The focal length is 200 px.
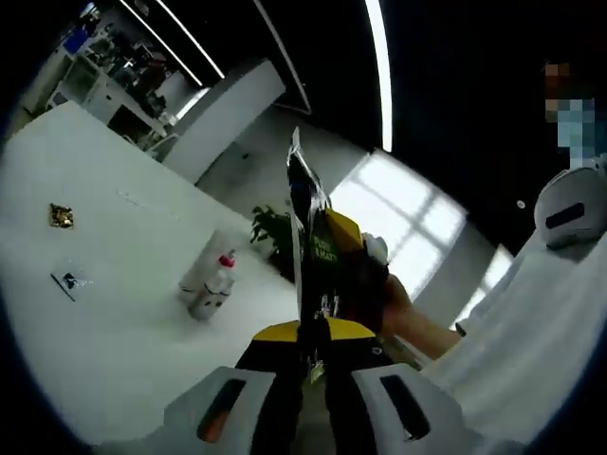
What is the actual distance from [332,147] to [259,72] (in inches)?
67.27

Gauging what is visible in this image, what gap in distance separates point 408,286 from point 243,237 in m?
2.040

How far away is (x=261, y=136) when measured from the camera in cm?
352.7

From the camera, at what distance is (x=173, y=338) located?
24.1 centimetres

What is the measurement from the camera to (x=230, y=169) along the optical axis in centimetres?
346.2

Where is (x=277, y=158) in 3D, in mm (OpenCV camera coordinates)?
(-512, -1160, 3253)

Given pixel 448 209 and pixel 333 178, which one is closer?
pixel 448 209

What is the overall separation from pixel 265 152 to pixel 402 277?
2.990 m

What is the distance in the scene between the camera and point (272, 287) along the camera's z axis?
84.4 cm

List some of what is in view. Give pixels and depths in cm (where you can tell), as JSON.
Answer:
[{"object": "white table", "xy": [114, 322]}, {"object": "bottles", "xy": [207, 284], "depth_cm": 33.2}]

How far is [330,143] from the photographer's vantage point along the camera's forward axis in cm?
309.3

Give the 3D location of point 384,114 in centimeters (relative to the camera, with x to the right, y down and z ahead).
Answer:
(85.1, -124.6, 184.8)

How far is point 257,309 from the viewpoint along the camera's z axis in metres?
0.576

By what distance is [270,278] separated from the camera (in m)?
0.942

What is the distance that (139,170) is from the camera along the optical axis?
600 mm

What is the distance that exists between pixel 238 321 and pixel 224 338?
95mm

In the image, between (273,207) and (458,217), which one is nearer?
(458,217)

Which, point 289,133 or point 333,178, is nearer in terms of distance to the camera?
point 333,178
